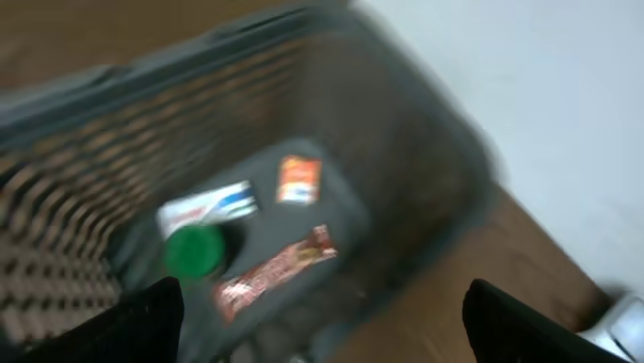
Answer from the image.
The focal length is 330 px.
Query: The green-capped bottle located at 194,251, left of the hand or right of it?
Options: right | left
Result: left
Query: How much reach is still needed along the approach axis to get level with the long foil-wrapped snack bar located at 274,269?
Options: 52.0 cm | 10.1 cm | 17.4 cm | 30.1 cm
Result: 30.1 cm
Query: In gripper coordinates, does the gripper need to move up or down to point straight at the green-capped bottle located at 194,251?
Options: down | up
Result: down
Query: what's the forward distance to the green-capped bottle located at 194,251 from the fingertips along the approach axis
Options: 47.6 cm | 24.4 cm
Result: 24.4 cm
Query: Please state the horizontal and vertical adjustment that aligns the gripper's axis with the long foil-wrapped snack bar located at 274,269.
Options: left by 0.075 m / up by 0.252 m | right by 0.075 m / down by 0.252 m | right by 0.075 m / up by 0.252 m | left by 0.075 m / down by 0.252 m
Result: left by 0.075 m / down by 0.252 m
